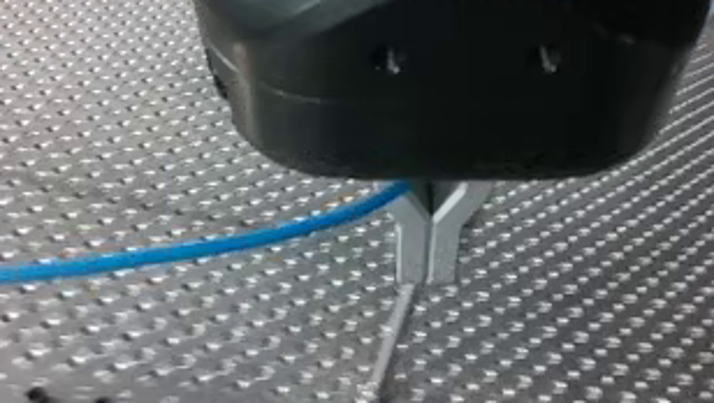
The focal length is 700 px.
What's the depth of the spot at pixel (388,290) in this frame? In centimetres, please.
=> Roughly 41.9 centimetres.
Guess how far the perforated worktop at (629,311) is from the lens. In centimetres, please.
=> About 44.2 centimetres from the camera.
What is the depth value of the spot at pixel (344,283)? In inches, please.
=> The camera is 16.4 inches from the spot at pixel (344,283).
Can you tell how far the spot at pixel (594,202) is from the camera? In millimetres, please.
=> The spot at pixel (594,202) sits about 528 millimetres away.
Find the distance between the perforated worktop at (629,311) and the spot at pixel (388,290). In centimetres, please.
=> It's about 15.6 centimetres.
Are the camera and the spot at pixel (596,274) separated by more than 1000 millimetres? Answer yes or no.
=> no
